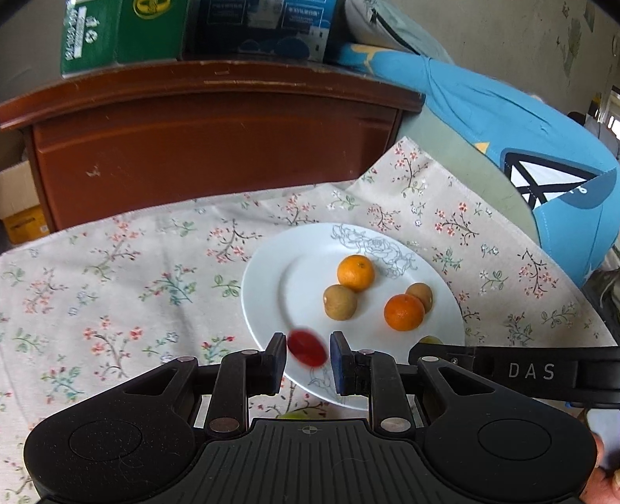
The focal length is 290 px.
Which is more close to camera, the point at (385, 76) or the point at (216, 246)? point at (216, 246)
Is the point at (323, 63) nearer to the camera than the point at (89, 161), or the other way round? point at (89, 161)
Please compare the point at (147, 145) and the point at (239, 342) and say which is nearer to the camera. point at (239, 342)
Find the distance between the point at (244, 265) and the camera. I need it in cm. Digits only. 26.7
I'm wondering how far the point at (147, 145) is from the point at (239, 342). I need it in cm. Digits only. 20.4
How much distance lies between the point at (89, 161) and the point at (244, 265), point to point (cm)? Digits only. 19.1
